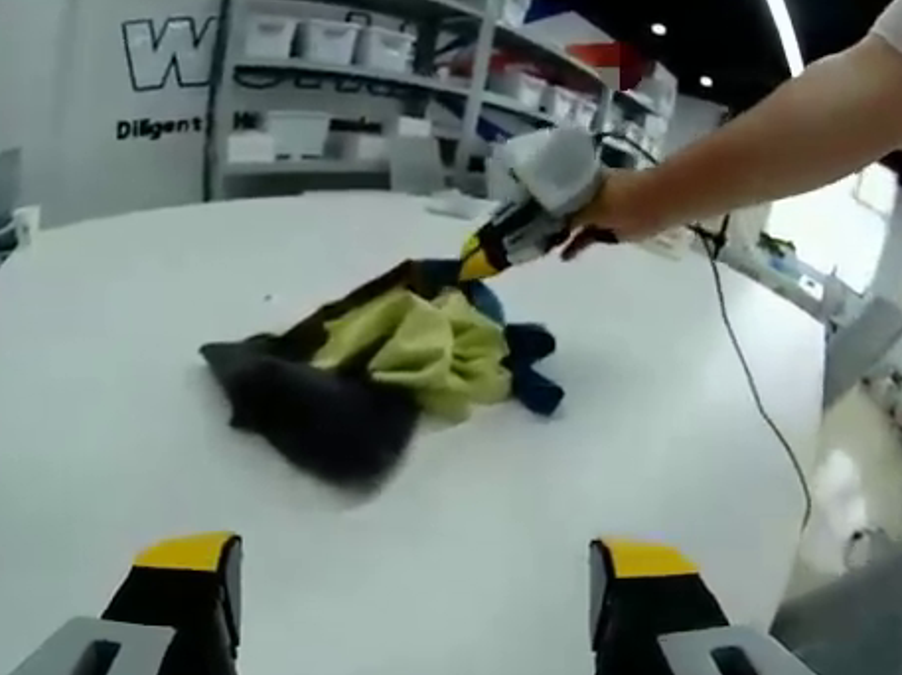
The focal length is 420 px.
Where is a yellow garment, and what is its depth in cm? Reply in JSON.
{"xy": [445, 348], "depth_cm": 33.1}
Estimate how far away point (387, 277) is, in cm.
37.6
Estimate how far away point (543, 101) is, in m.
2.713
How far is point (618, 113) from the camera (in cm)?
374.0
